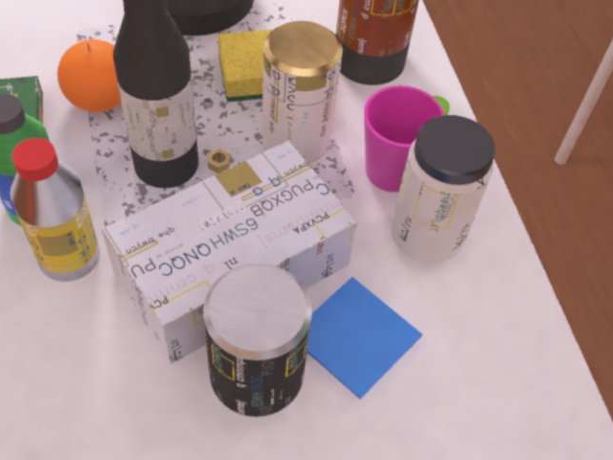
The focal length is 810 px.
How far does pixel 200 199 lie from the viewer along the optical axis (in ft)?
2.130

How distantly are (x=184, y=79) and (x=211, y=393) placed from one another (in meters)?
0.248

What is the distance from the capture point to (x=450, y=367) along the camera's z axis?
652mm

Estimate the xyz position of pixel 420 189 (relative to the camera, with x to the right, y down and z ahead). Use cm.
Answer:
(8.8, -3.2, 63.1)

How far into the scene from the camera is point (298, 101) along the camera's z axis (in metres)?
0.686

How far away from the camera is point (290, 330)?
1.772 feet

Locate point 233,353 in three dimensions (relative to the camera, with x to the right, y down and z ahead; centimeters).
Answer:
(-4.8, 8.1, 53.2)

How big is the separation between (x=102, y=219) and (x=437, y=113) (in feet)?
1.014

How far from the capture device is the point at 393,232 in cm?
70.8

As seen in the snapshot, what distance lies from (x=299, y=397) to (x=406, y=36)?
0.369 m

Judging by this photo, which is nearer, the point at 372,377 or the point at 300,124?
the point at 372,377

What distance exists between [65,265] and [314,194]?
21.0cm

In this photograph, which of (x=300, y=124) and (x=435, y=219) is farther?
(x=300, y=124)

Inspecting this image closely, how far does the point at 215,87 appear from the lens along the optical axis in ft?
2.656

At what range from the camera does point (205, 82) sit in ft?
2.666

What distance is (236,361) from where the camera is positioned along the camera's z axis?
54.0 cm

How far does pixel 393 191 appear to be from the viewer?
74.7 centimetres

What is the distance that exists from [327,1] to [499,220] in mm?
327

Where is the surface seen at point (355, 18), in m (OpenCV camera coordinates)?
(0.046, -0.199, 0.762)

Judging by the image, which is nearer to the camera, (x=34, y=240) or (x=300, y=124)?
(x=34, y=240)

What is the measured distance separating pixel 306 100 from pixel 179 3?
0.741 feet
